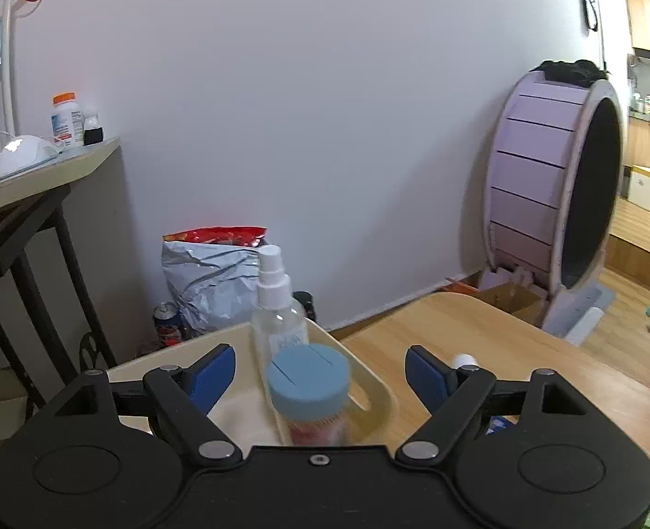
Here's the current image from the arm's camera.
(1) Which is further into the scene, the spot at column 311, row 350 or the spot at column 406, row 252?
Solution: the spot at column 406, row 252
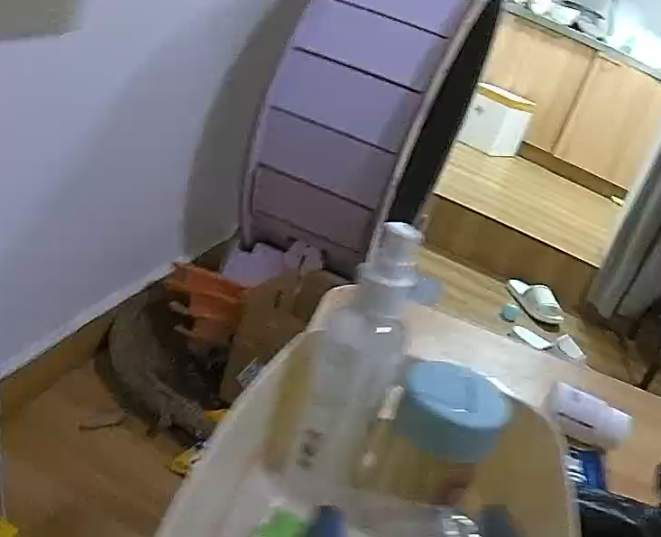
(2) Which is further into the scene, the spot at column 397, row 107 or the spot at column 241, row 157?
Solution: the spot at column 241, row 157
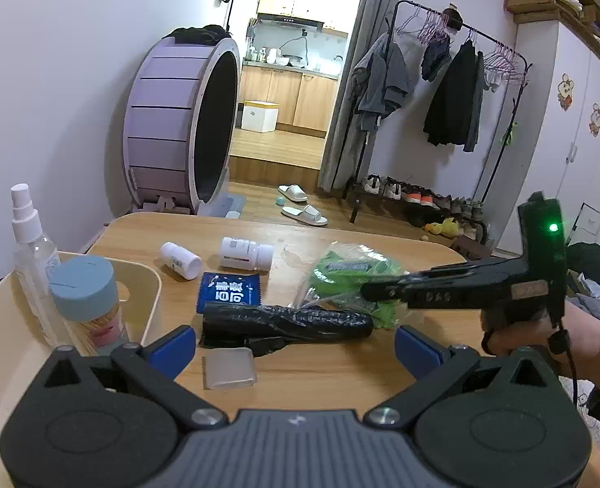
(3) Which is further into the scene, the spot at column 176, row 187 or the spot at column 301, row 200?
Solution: the spot at column 301, row 200
